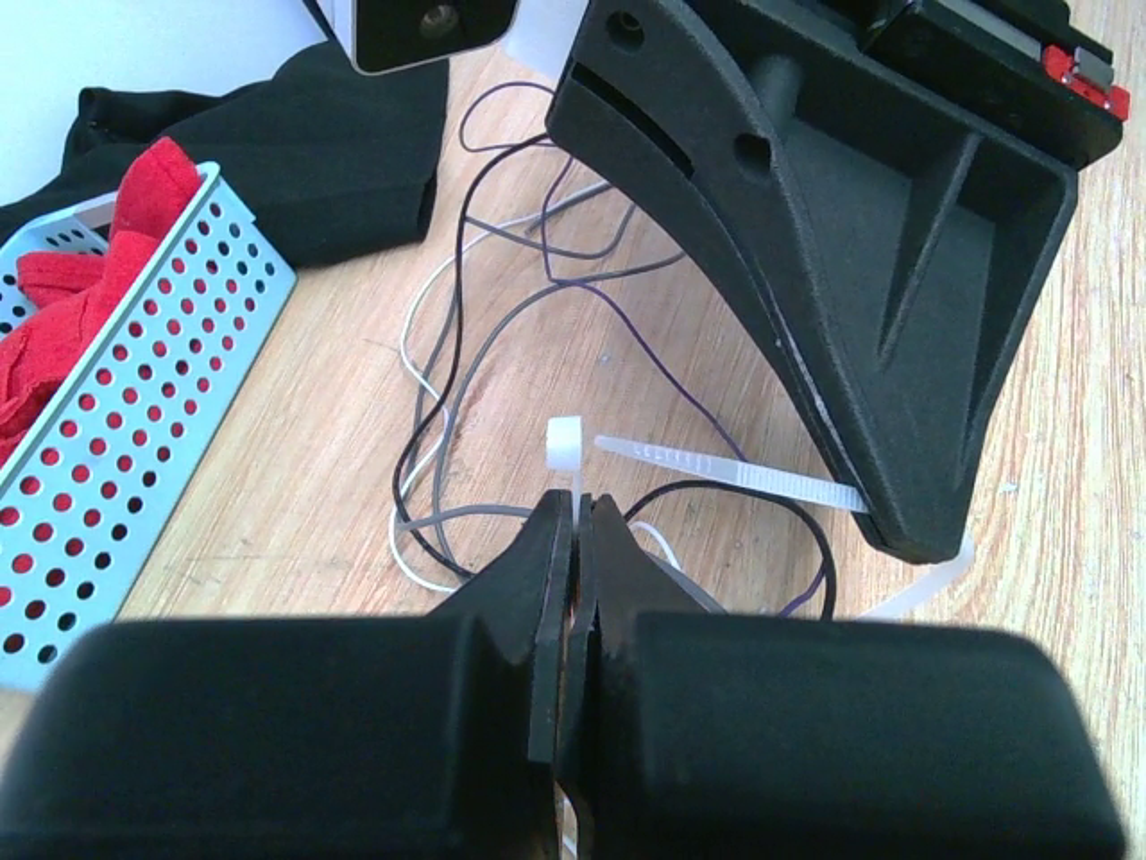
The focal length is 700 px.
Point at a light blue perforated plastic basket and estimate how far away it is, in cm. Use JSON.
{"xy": [101, 470], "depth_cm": 32.9}
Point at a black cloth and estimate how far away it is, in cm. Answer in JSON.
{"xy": [328, 147], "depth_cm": 48.8}
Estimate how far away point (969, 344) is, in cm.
13.6
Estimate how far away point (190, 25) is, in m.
0.619
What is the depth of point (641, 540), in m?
0.248
